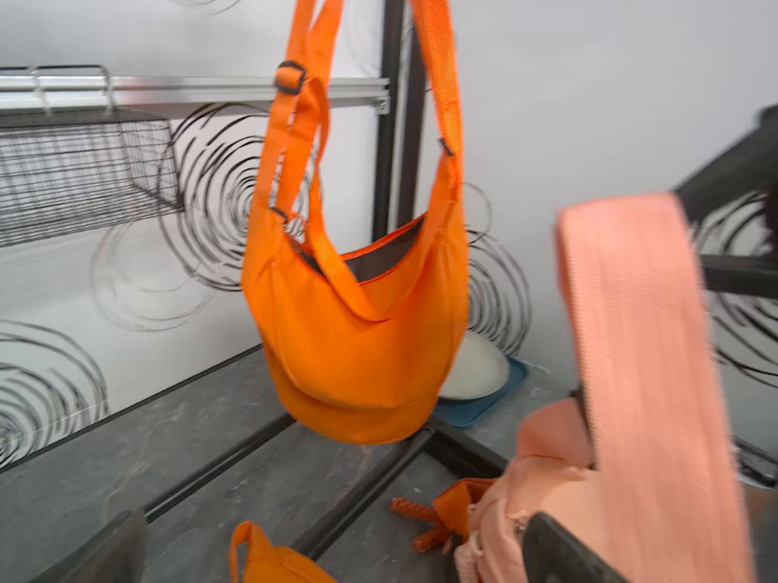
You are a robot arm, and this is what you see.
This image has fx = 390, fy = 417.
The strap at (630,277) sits 5.1in from the gripper's fingertips.
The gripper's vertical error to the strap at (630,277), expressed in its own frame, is 1.3in up.
